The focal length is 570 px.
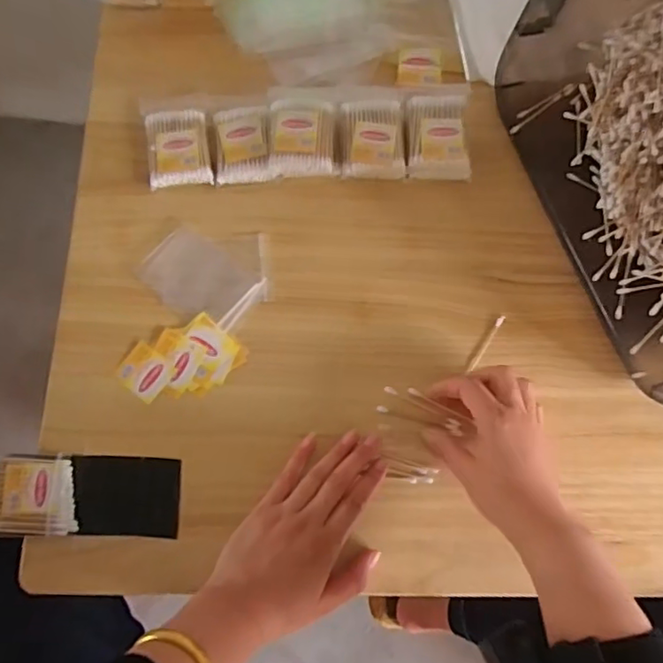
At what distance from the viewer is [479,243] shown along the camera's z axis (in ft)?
1.81

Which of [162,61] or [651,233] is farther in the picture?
[162,61]

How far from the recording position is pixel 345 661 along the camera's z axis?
35.01 inches

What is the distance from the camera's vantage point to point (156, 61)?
0.58m

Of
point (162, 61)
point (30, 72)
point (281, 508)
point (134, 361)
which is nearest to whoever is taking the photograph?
point (281, 508)

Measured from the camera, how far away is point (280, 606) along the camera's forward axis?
423 mm

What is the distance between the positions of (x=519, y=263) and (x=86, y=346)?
40.3 cm

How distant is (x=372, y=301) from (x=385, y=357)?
56mm

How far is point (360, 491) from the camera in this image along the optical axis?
0.45 m

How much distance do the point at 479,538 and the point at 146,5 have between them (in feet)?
1.99

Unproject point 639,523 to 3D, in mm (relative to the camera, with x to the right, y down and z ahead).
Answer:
(260, 162, 482)

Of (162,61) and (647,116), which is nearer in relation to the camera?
(647,116)

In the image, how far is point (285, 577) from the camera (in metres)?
0.43

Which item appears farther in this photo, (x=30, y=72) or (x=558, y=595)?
(x=30, y=72)

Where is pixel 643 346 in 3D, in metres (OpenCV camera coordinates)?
(0.274, 0.014, 0.503)

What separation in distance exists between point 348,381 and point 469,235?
0.19 metres

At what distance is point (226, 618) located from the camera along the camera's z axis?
41.2cm

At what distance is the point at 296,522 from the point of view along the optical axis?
44.3 cm

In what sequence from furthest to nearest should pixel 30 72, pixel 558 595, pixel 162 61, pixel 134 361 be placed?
pixel 30 72 → pixel 162 61 → pixel 134 361 → pixel 558 595

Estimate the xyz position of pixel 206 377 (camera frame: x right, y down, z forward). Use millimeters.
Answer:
(-110, 41, 504)

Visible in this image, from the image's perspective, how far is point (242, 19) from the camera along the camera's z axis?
584 mm

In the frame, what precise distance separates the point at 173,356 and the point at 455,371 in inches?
9.82

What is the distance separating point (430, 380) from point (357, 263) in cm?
12.9
